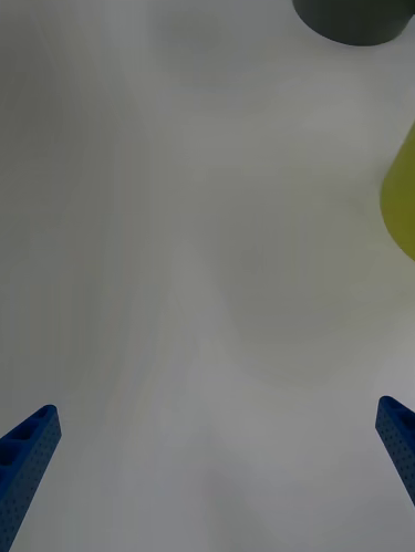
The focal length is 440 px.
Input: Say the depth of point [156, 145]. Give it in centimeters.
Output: 45 centimetres
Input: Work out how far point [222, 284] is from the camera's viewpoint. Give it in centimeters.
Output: 40 centimetres
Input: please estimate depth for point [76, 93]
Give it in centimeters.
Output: 47 centimetres
